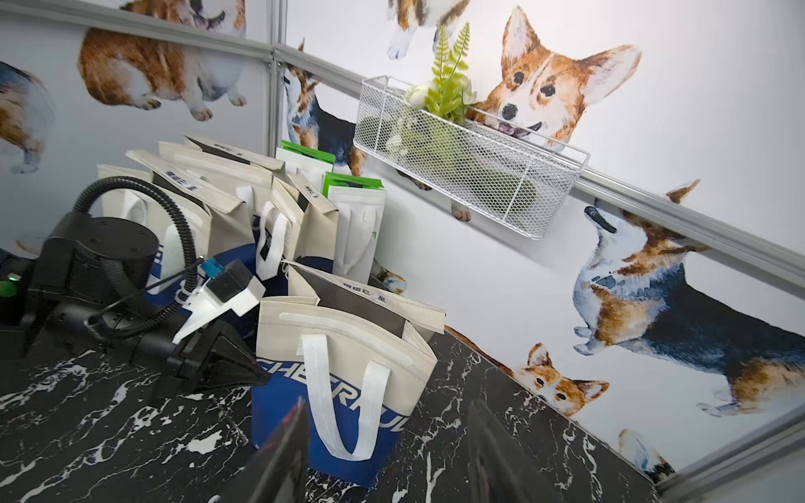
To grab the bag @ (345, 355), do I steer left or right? Left
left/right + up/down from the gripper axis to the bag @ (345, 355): 4.8 cm left, then 12.4 cm down
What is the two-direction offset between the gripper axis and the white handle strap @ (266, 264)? 20.3 cm left, then 12.7 cm down
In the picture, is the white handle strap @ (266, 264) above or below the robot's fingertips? Above
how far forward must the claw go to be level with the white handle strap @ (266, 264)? Around 33.5 cm
